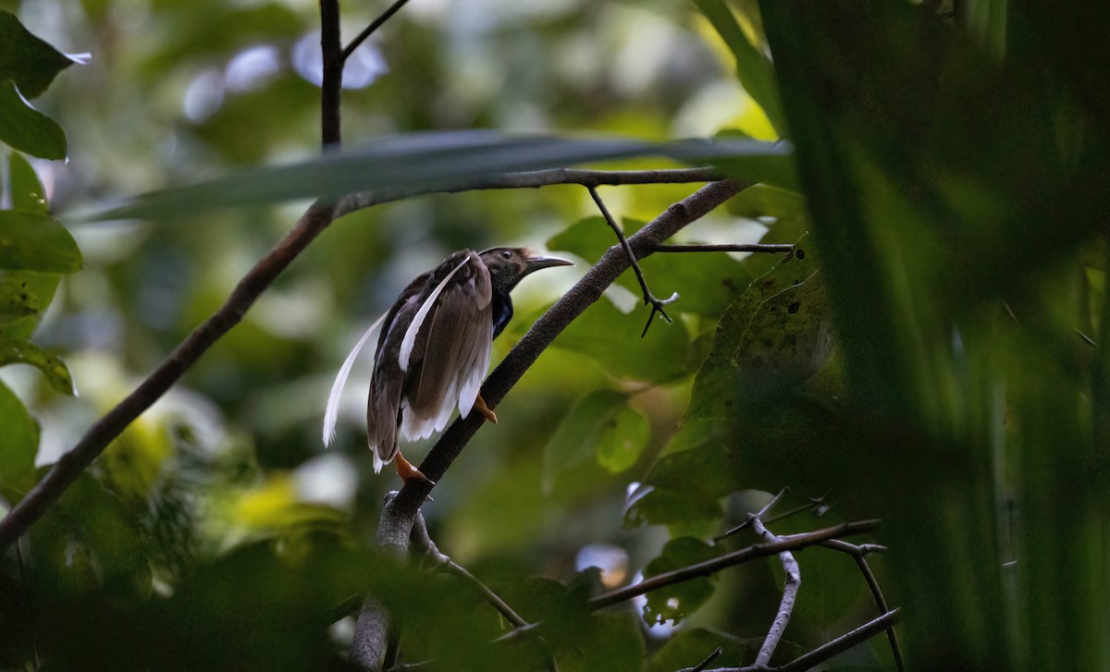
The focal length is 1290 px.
Comparing the thin bare twig at (733, 560) with the point at (918, 294), the nearer to the camera is the point at (918, 294).
In this image, the depth of the point at (843, 196) is roughly 23.7 inches.
The point at (917, 139) appears at a camera distance of 23.6 inches.
From where the picture was taken, the point at (918, 421) is about 23.7 inches away.
